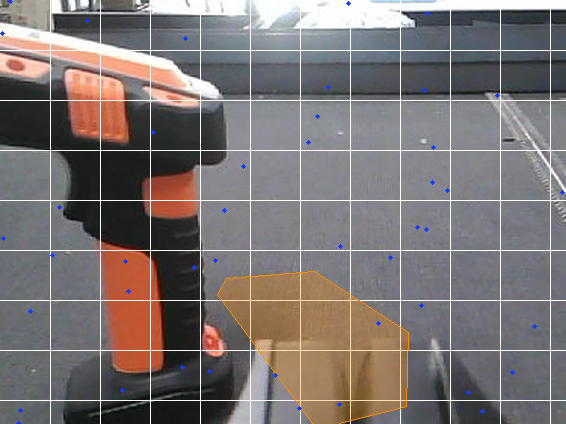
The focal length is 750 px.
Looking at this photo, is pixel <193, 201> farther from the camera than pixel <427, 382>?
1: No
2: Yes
2
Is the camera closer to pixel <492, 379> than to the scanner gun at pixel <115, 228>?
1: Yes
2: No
2
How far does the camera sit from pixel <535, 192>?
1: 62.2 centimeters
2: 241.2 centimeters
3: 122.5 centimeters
1
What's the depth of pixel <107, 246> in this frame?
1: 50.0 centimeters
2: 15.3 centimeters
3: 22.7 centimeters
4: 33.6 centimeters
4
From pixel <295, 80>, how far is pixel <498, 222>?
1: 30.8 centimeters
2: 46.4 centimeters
2
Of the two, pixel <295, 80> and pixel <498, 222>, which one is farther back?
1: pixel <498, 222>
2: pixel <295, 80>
2
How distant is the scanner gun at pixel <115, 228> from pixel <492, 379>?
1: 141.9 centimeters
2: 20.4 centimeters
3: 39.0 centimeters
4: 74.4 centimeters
2
